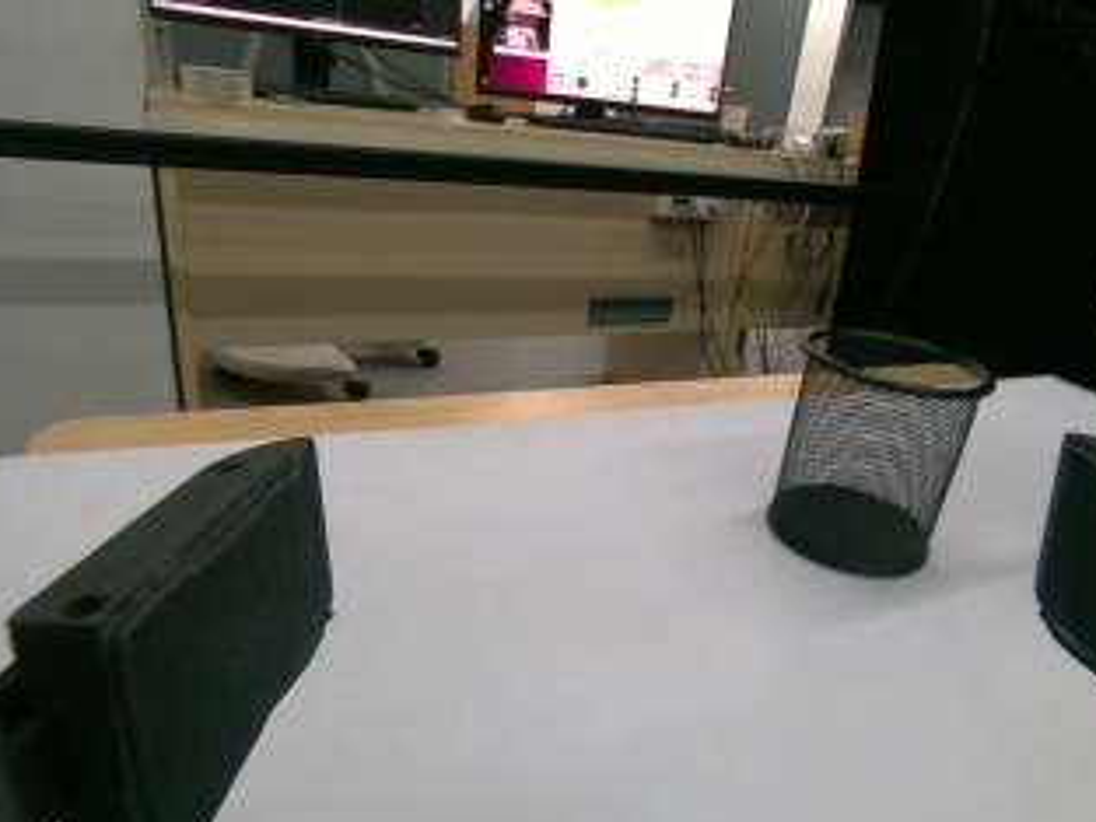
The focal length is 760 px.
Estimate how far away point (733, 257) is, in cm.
174.3
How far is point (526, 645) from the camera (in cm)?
29.2
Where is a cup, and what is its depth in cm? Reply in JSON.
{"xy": [891, 390], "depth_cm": 32.6}
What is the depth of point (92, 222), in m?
1.19
